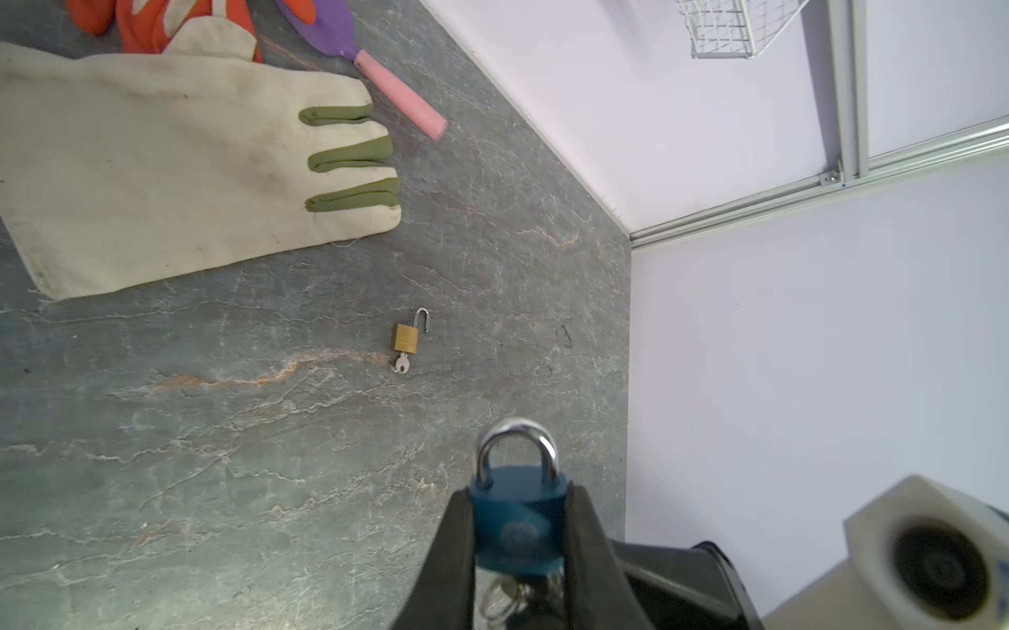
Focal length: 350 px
Determine if the blue padlock at [520, 495] sits right or left of the orange glove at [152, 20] in the picture.
Answer:
right
how far and which way, in camera directions (left/right, up/down, forward/back), is the orange glove at [152, 20] from the small brass padlock at [408, 333]?
Answer:
left by 0.137 m, then up by 0.202 m, then back by 0.117 m
To land on the blue padlock at [520, 495], should the orange glove move up or down on screen?
Answer:
down
Against the blue padlock at [520, 495], is the orange glove farther from or nearer to the camera? Reply farther or closer.
Answer:
farther
Is the blue padlock at [520, 495] too wide for fingers limited to a 0.01 m opening? (Y/N)
Answer:
Y
